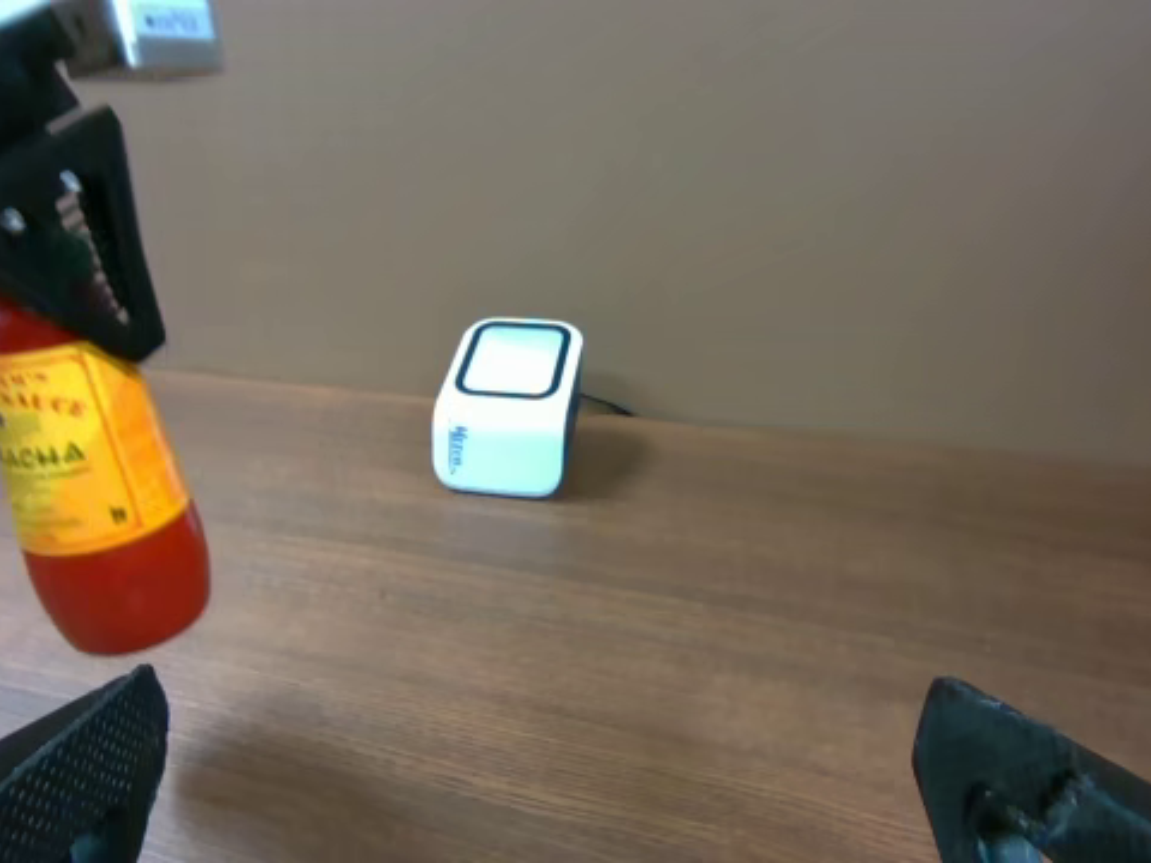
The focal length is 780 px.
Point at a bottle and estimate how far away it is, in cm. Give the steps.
Position in the image: (109, 528)
Edges: (50, 322), (143, 647)
Size in pixels = √((143 - 50)² + (647 - 322)²) = 338 px
True size ≈ 11.8 cm
Depth = focal length × true size / size in pixels = 780 × 11.8 / 338 = 27.2 cm
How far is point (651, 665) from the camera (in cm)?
37.6
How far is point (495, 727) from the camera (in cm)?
34.1
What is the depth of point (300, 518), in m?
0.503
